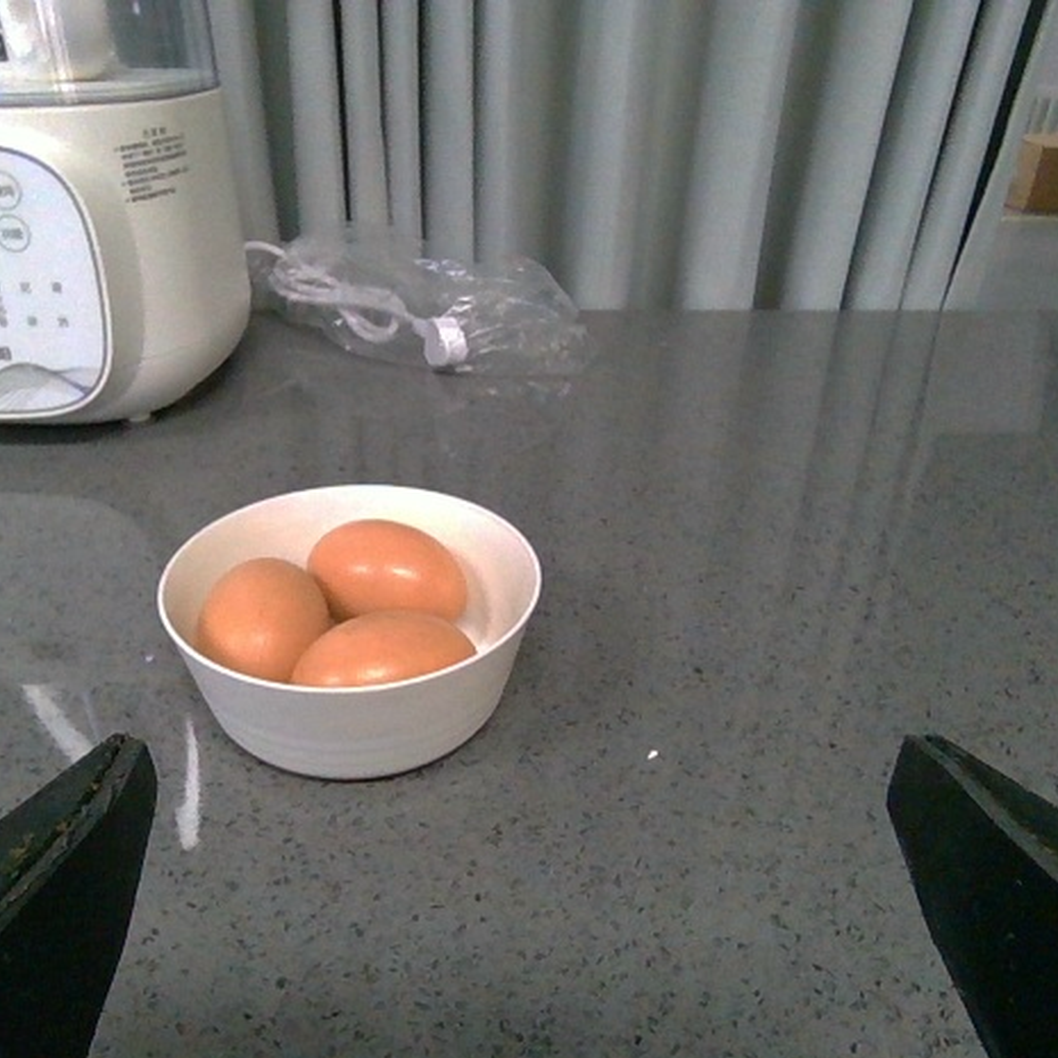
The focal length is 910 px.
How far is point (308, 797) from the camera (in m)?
0.27
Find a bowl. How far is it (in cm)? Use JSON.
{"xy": [342, 733], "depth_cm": 25.0}
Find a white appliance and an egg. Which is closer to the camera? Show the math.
White appliance: at (17, 205), depth ≈ 41.5 cm
Egg: at (372, 563), depth ≈ 30.8 cm
Compare the depths: 30.8 < 41.5
Closer to the camera: egg
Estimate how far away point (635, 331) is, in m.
0.67
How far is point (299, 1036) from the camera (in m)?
0.20
